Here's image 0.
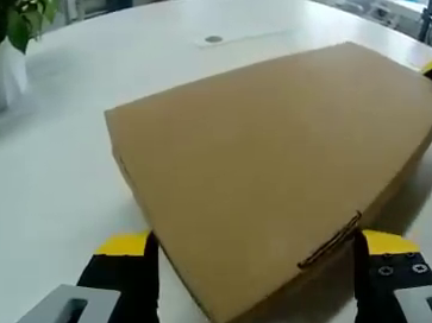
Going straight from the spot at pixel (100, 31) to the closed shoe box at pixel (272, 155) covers 29.4 in.
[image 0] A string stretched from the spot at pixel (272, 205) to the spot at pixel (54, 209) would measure 8.9 in.
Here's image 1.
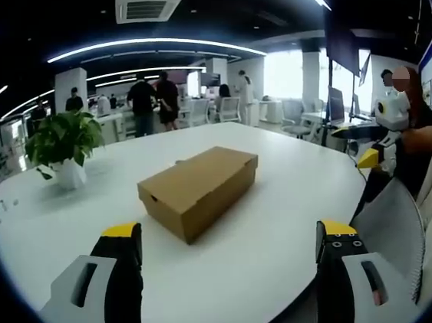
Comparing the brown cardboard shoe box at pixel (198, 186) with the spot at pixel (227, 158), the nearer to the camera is the brown cardboard shoe box at pixel (198, 186).
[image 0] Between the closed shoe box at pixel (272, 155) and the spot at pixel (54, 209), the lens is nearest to the closed shoe box at pixel (272, 155).
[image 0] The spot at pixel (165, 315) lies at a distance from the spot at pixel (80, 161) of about 7.7 in.
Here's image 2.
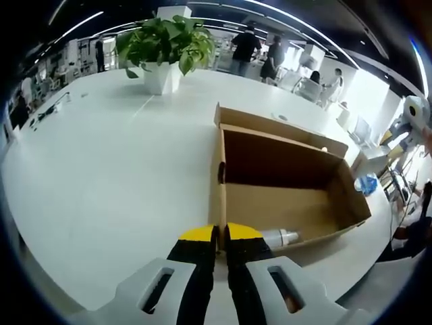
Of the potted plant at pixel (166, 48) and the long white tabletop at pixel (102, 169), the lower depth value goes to the long white tabletop.
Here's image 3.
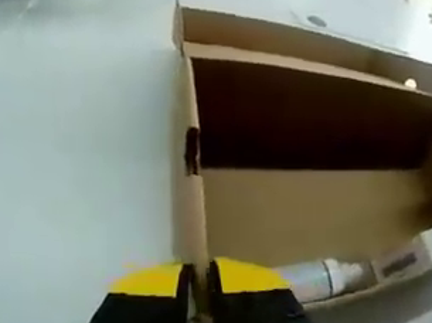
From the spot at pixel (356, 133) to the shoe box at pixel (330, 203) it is 2.8 in.
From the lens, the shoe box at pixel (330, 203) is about 9.8 in away.
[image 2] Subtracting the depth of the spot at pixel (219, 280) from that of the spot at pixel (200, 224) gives 2.1 in.
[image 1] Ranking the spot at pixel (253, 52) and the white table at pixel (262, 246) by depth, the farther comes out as the spot at pixel (253, 52).
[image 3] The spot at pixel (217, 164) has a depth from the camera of 9.7 in.
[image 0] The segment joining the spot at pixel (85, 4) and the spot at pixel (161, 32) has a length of 100.9 in.
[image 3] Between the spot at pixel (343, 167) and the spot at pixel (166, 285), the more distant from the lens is the spot at pixel (343, 167).
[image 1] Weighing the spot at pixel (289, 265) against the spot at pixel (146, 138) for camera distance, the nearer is the spot at pixel (289, 265).
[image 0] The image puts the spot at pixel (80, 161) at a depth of 10.5 in.
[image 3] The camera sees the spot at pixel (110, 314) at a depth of 3.0 in.
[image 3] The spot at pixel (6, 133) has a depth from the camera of 8.7 in.
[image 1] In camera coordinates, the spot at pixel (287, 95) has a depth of 184.3 in.
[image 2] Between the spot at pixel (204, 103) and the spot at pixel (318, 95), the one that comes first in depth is the spot at pixel (204, 103).
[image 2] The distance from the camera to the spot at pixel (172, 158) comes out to 10.2 in.
